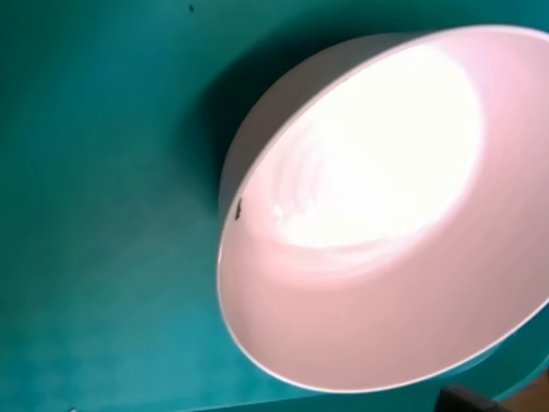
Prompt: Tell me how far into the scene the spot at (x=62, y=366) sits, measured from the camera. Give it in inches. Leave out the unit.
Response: 7.7

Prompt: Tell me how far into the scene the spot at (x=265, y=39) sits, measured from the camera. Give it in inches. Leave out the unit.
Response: 6.1

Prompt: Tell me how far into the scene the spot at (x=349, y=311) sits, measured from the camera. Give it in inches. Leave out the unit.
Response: 8.1

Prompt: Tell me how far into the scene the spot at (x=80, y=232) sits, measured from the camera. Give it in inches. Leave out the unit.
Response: 6.6

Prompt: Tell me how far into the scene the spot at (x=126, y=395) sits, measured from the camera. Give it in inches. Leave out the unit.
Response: 8.4

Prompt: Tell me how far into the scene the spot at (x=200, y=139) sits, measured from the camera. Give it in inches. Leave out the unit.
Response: 6.5

